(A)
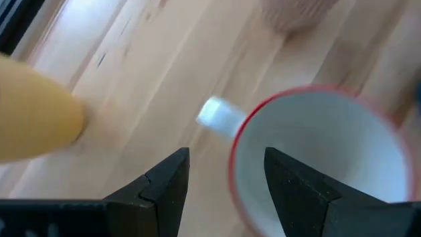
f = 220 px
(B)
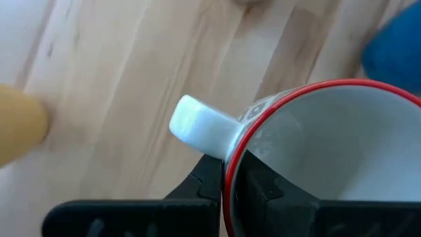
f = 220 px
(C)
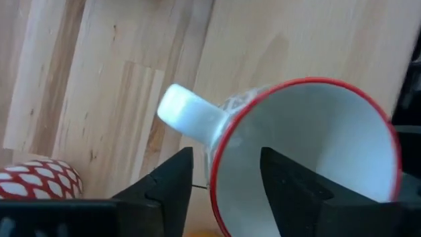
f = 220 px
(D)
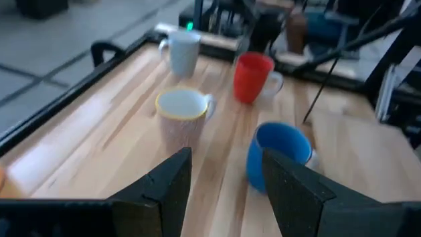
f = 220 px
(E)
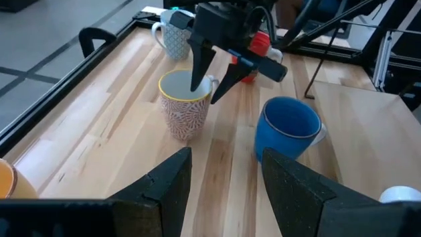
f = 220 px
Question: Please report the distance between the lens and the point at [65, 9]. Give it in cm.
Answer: 275.6 centimeters, roughly.

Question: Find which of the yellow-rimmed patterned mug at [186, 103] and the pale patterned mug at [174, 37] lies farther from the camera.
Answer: Probably the pale patterned mug.

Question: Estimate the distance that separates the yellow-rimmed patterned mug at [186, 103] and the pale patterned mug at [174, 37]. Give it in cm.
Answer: Best guess: 28.1 centimeters.

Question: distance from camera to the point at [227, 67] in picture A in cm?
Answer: I'd say 22.3 centimeters.

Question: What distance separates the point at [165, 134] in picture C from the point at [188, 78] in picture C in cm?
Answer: Around 6.4 centimeters, point to point.

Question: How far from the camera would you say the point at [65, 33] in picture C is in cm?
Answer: The camera is 20.5 centimeters from the point at [65, 33] in picture C.

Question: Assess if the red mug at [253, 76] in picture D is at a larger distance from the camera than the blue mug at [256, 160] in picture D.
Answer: yes

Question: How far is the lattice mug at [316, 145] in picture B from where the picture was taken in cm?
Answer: Somewhere near 12.3 centimeters.

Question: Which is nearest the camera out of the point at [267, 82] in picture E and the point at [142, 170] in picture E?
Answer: Going with the point at [142, 170] in picture E.

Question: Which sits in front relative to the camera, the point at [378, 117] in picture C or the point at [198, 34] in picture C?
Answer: It's the point at [378, 117] in picture C.

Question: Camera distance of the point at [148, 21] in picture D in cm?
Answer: Estimated at 319.3 centimeters.

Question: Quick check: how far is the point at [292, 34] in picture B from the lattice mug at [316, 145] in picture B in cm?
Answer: Close to 14.0 centimeters.

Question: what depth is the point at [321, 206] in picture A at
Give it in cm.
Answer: It's about 6.2 centimeters away.

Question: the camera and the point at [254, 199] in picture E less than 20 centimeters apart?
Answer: no

